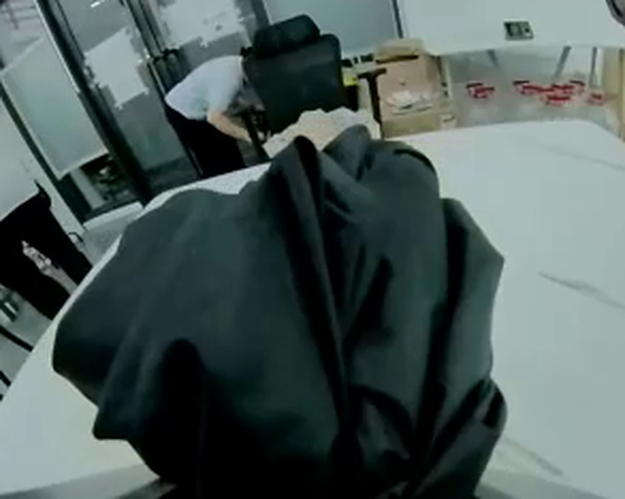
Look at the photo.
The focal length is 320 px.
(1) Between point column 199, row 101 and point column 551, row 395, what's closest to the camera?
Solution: Point column 551, row 395
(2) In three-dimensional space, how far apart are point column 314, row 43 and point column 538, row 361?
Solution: Approx. 1.85 m
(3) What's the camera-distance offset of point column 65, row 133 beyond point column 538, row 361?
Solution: Approx. 2.53 m
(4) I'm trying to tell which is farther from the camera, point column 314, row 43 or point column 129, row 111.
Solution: Point column 129, row 111
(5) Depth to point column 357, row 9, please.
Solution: Approx. 2.03 m
